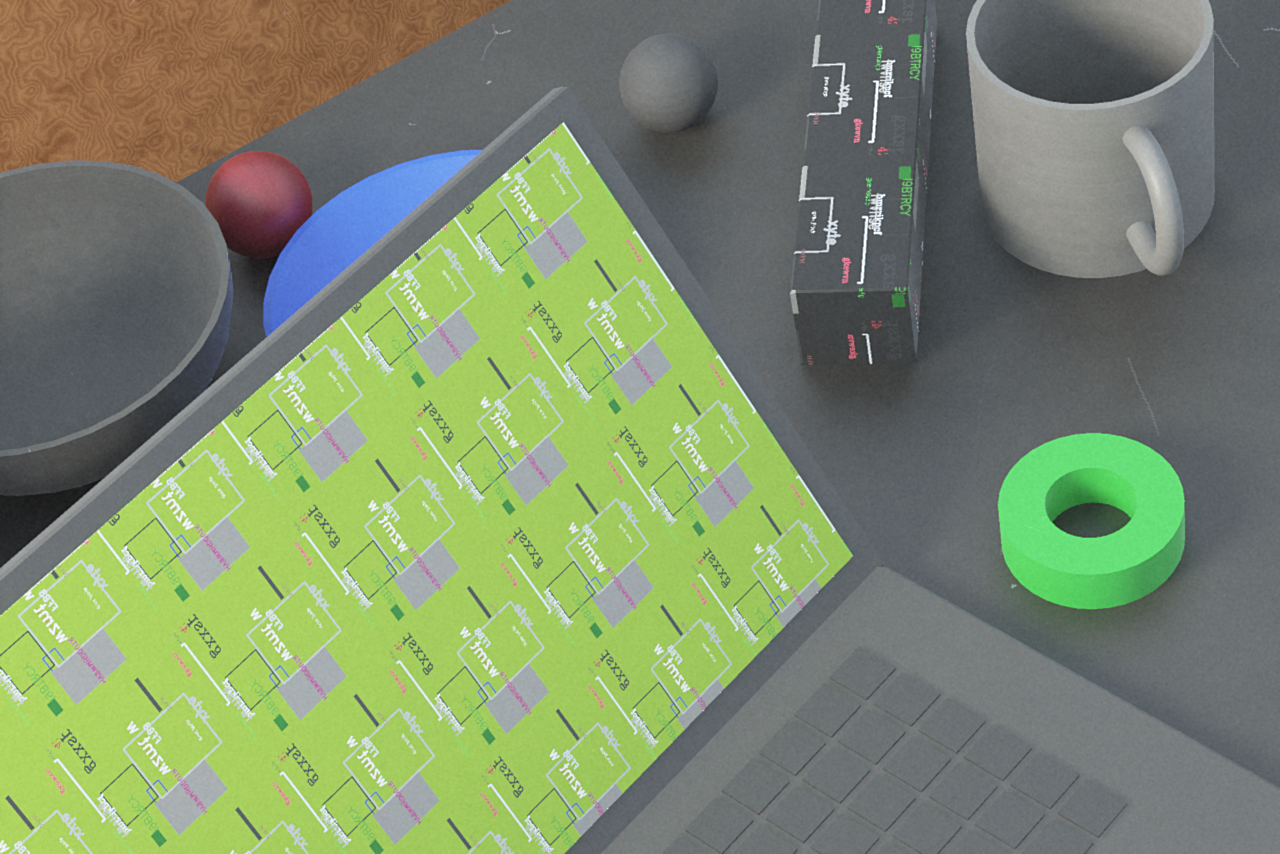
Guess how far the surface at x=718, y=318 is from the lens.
104.3 cm
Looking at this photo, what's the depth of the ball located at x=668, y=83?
122.9 cm
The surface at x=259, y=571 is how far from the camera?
94.9 cm
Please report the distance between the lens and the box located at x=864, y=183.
116.4 cm
